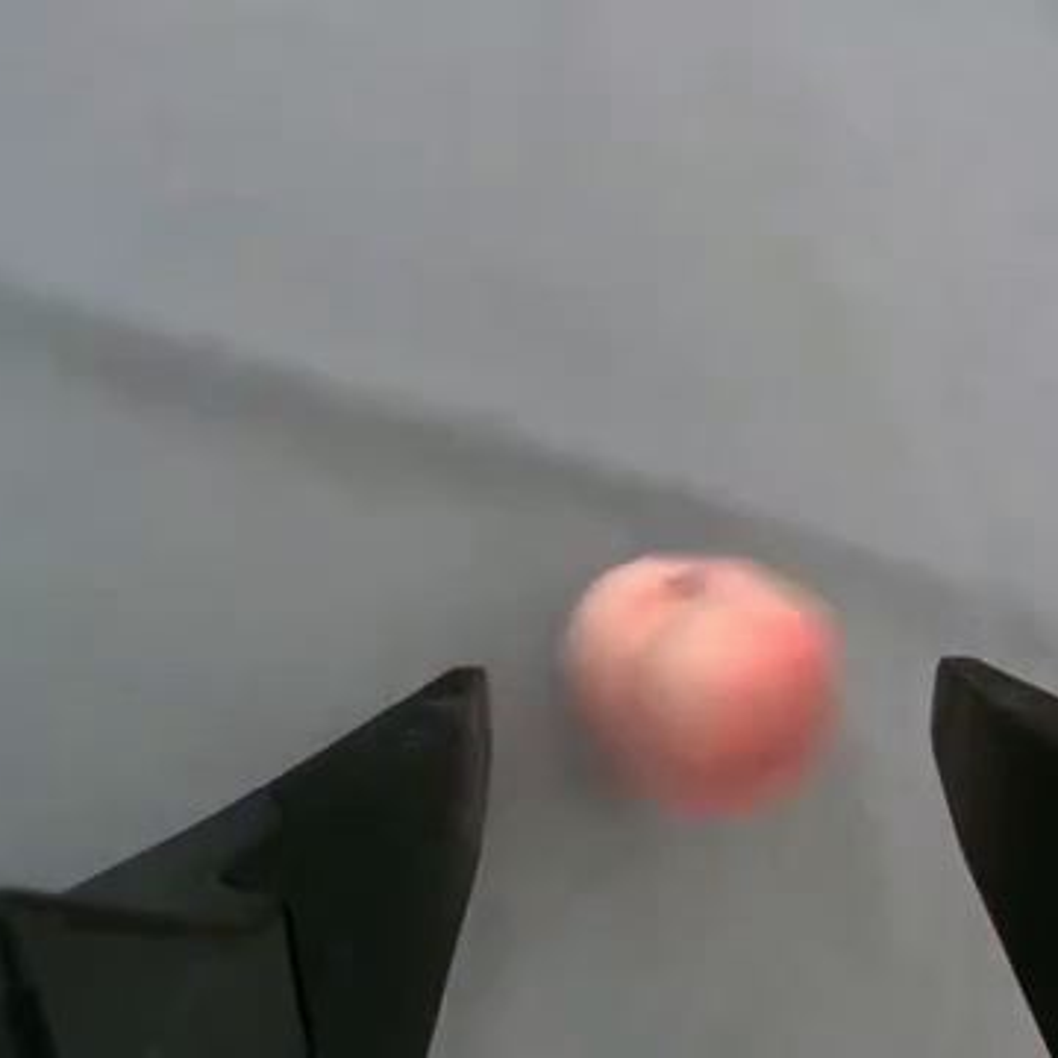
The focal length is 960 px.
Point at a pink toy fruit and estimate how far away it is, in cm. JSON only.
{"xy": [697, 683], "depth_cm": 11.1}
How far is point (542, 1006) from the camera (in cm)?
11.6
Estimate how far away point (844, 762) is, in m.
0.134
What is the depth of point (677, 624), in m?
0.115
